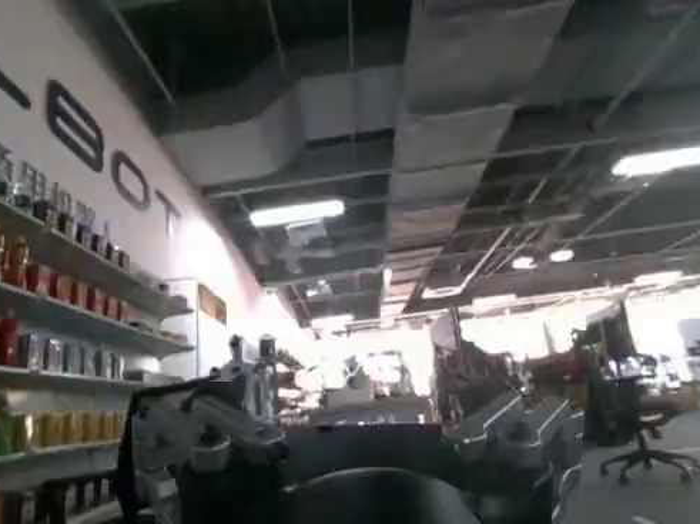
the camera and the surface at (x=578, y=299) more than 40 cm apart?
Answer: yes
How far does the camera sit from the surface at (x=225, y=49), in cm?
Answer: approximately 42.9 cm
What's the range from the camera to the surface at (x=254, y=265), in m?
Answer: approximately 0.718 m
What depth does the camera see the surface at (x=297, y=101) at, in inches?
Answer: approximately 17.5 in
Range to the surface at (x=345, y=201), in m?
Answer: approximately 0.583 m
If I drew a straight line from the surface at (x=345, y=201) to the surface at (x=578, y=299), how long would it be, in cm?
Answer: approximately 40.6 cm
